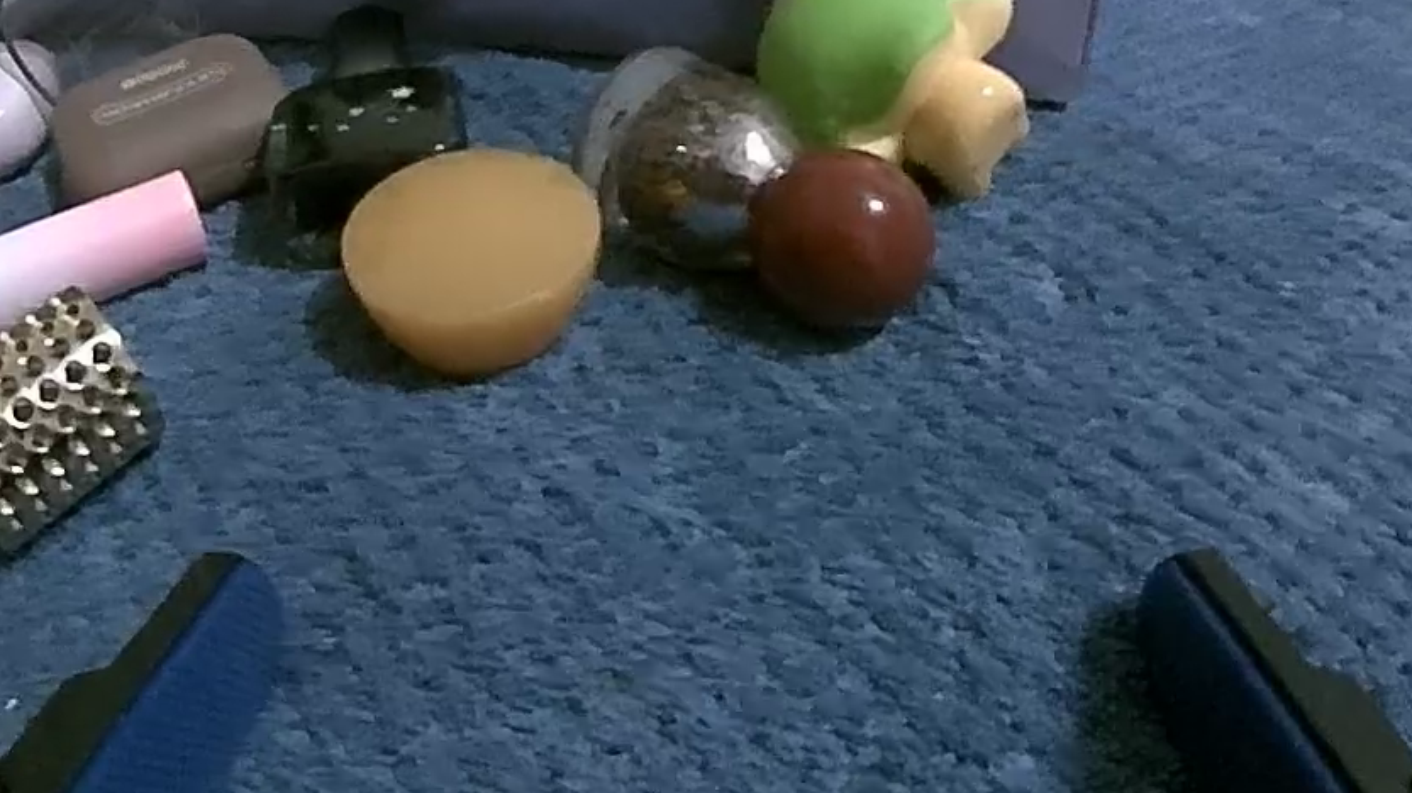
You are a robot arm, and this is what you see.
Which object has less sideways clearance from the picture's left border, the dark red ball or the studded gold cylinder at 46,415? the studded gold cylinder
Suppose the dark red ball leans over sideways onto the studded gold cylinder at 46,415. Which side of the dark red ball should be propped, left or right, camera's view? left
